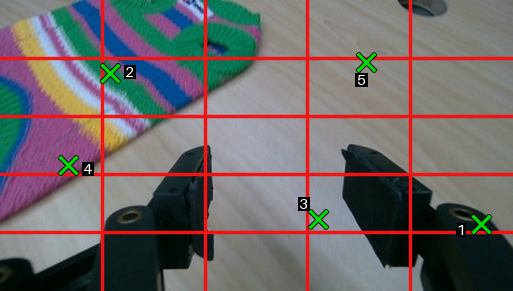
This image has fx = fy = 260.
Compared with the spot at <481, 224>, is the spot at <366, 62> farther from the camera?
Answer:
yes
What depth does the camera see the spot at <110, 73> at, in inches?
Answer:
Depth: 7.9in.
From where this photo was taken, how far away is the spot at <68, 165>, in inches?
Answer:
Depth: 6.4in.
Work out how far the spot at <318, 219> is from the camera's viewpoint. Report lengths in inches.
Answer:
It's roughly 6.1in from the lens.
